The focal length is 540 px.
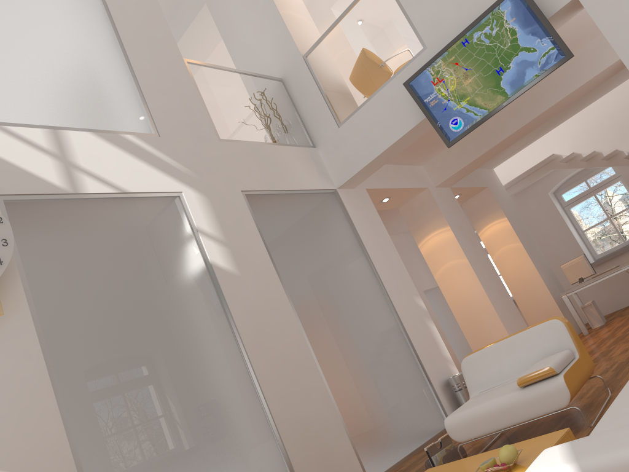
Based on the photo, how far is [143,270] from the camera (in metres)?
4.29

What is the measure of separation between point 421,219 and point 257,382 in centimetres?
476

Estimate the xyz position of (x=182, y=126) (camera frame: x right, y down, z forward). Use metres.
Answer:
(-1.31, -1.08, 5.38)

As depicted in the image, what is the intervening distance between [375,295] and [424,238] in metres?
2.63

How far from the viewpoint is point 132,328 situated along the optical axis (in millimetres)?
3979

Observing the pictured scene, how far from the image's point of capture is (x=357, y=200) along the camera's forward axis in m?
6.82

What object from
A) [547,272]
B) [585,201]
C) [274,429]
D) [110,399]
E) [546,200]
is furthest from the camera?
[585,201]

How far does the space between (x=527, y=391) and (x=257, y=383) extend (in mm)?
2078

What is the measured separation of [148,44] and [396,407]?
4.49 meters

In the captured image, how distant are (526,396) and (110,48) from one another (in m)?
4.74

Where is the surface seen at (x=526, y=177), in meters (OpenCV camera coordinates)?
(4.19, -1.15, 10.79)

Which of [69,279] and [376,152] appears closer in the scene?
[69,279]

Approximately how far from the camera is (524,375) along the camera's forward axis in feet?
11.6

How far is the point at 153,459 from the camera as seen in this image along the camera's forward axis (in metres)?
3.61

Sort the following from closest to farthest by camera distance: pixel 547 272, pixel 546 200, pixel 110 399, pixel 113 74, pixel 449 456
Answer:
pixel 110 399 < pixel 449 456 < pixel 113 74 < pixel 547 272 < pixel 546 200

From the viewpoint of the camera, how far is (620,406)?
1.99m

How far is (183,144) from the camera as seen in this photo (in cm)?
526

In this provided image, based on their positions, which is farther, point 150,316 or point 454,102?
point 454,102

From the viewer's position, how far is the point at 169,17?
27.9 feet

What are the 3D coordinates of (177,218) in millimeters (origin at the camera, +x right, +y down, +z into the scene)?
(-1203, -153, 4774)

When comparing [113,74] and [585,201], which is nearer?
[113,74]

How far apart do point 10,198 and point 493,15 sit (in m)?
4.32

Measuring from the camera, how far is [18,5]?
15.7 ft
